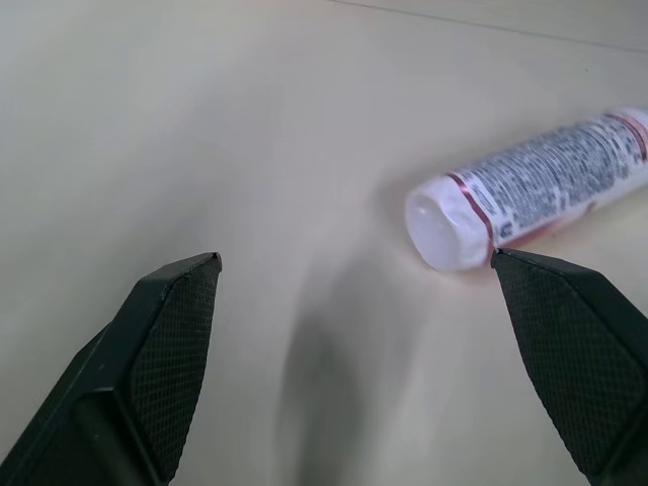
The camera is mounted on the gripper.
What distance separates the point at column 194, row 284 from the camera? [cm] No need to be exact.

In this image, the depth of the point at column 194, row 284 is roughly 8 centimeters.

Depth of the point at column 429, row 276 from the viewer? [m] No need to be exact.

The point at column 429, row 276 has a depth from the camera of 0.16 meters.

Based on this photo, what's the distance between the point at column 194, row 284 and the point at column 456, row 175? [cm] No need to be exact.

The straight-line distance between the point at column 194, row 284 and the point at column 456, row 175 is 11 centimeters.

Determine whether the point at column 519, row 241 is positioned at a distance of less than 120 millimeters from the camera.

No

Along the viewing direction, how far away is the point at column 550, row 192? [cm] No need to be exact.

Looking through the camera, the point at column 550, row 192 is about 15 centimeters away.

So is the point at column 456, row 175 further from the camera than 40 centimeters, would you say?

No

